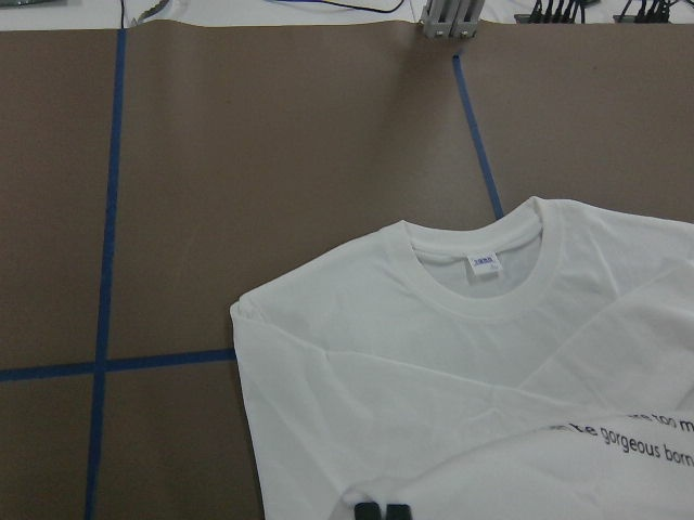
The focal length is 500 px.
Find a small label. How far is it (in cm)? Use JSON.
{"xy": [483, 264], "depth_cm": 51.0}
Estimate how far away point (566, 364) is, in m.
0.471
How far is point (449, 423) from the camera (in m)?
0.443
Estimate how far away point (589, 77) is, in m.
0.637
